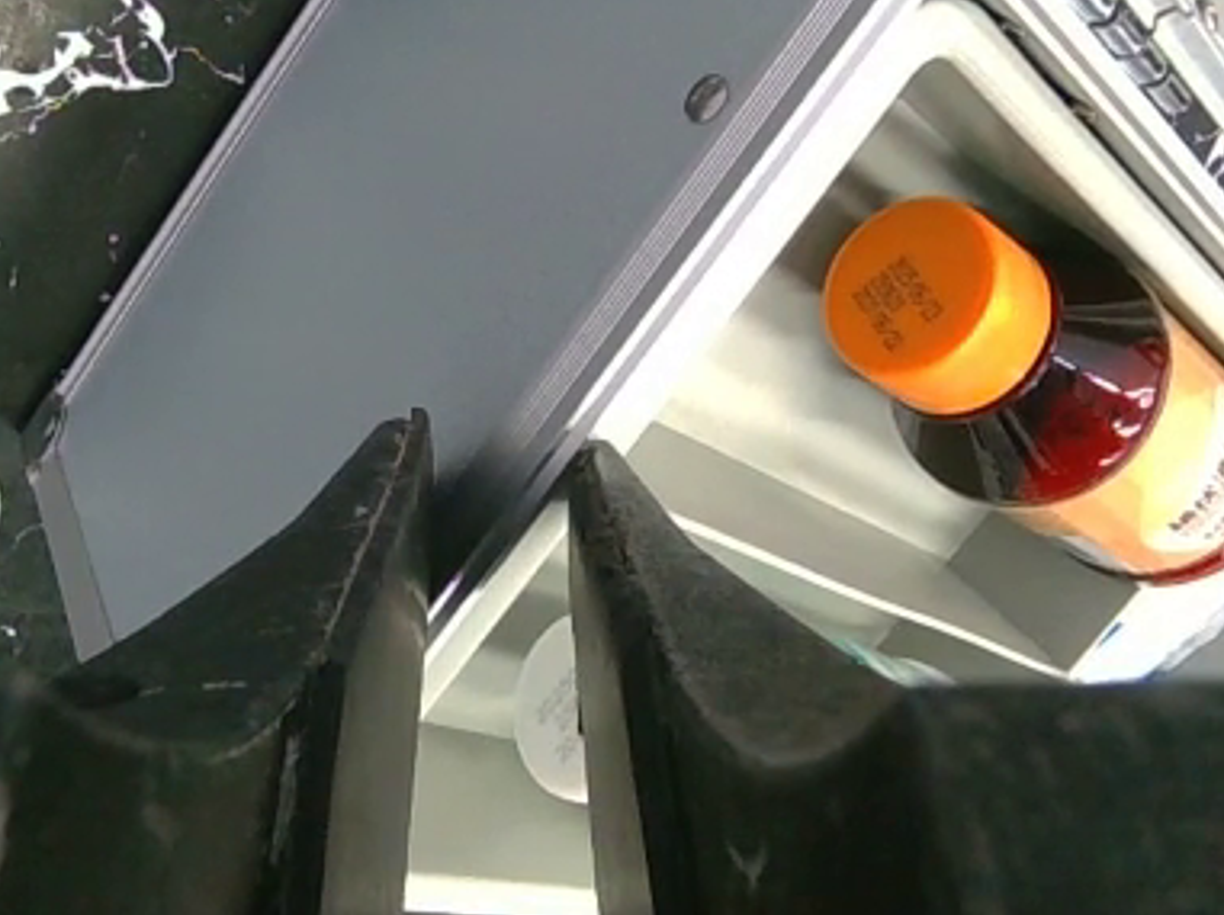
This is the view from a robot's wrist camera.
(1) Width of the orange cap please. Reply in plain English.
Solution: To grasp the orange cap, the gripper must open about 3.1 centimetres.
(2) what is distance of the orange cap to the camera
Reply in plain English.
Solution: The distance from the camera to the orange cap comes out to 17.4 centimetres.
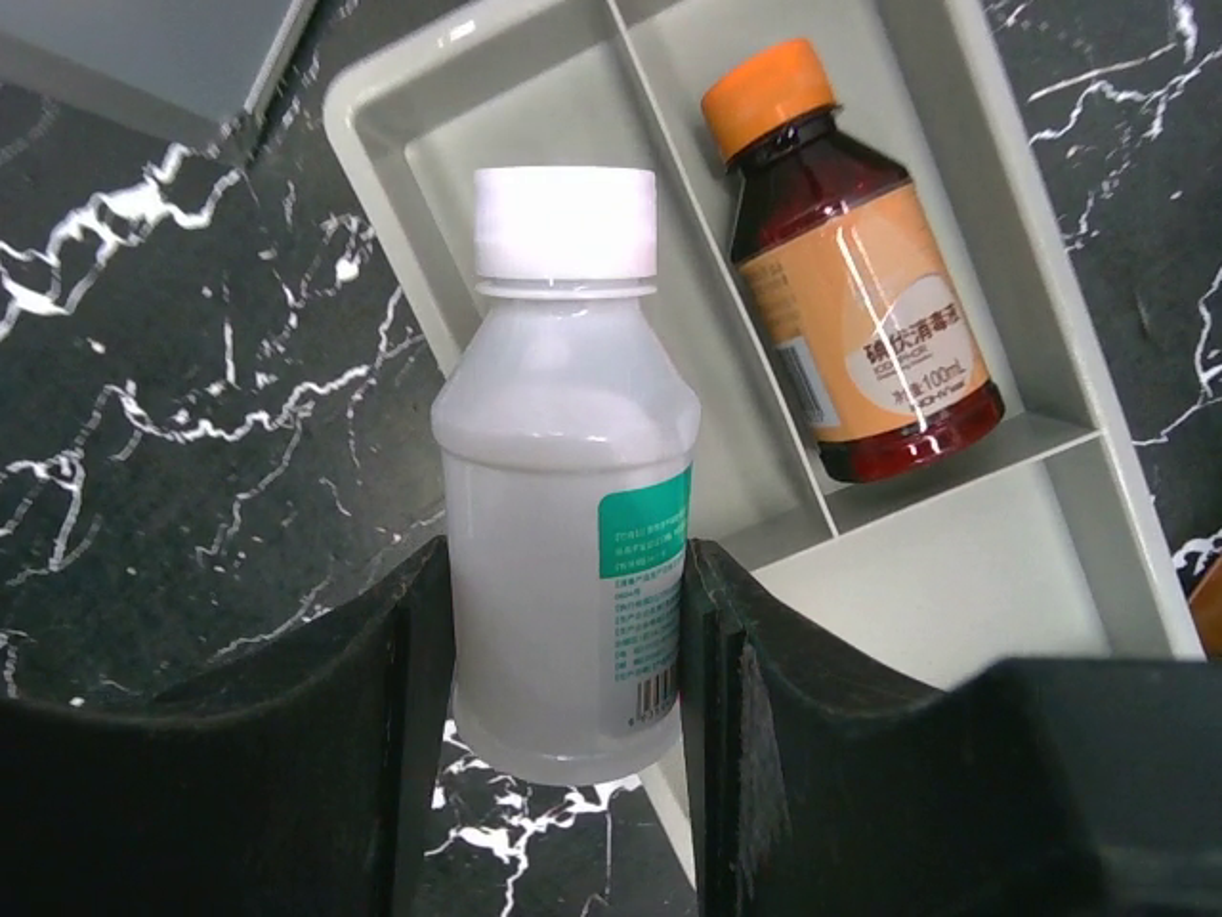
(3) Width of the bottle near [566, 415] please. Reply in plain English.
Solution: To grasp the bottle near [566, 415], the gripper must open about 3.9 centimetres.
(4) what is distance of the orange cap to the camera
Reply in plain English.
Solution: The distance from the camera to the orange cap comes out to 16.3 centimetres.
